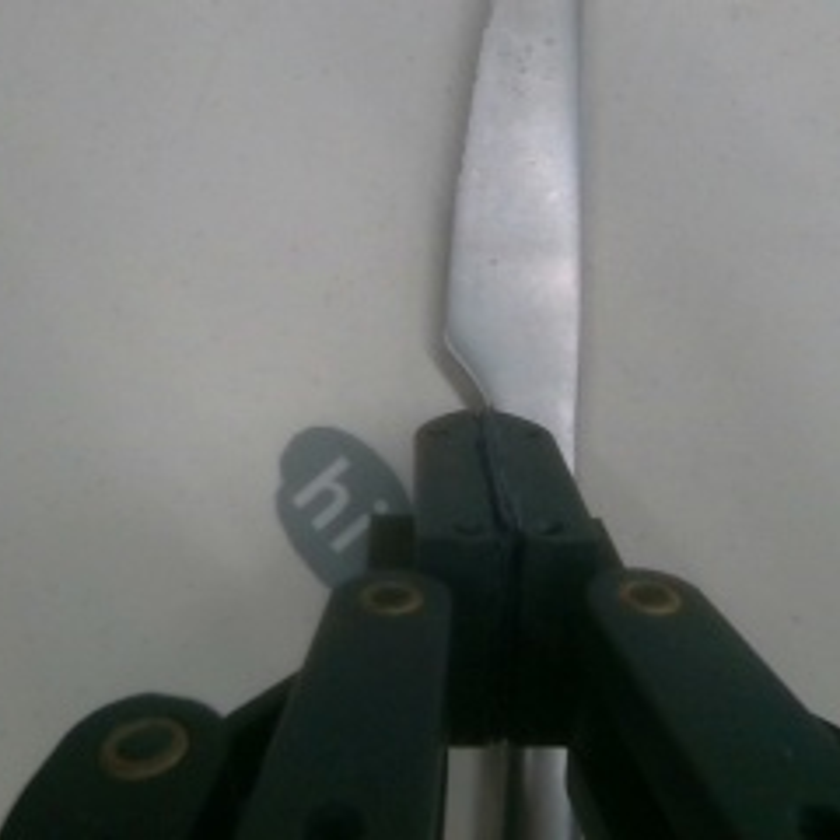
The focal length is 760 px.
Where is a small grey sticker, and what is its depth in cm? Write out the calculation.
Location: (334, 502)
Endpoints: (291, 540), (377, 453)
Span in pixels = √((377 - 291)² + (540 - 453)²) = 122 px
Actual span ≈ 1.8 cm
Distance from the camera = focal length · actual span / span in pixels = 760 · 1.8 / 122 = 11.2 cm
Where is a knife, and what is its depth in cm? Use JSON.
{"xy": [526, 211], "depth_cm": 12.2}
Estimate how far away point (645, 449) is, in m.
0.12
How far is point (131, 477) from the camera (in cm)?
11.3
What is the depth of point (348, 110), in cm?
12.3
